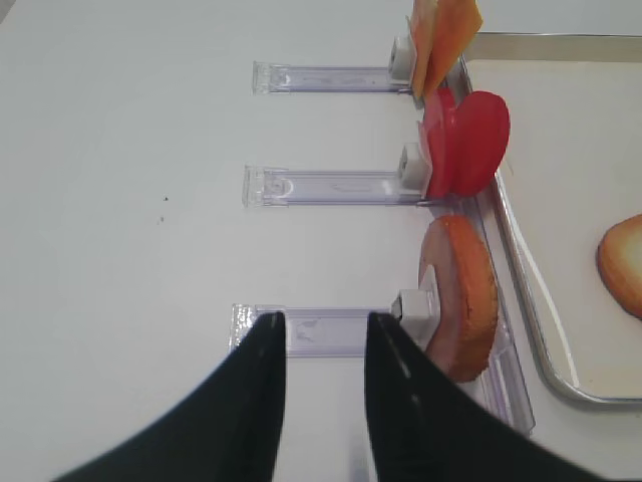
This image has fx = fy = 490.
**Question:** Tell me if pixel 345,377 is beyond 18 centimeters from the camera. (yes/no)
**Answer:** yes

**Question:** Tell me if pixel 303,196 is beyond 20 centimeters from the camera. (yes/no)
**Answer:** yes

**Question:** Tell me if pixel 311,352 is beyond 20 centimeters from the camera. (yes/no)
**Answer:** yes

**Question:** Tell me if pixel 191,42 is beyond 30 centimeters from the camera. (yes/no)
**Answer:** yes

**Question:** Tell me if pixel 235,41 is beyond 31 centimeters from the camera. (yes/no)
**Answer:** yes

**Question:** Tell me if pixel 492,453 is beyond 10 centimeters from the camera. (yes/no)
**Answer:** no

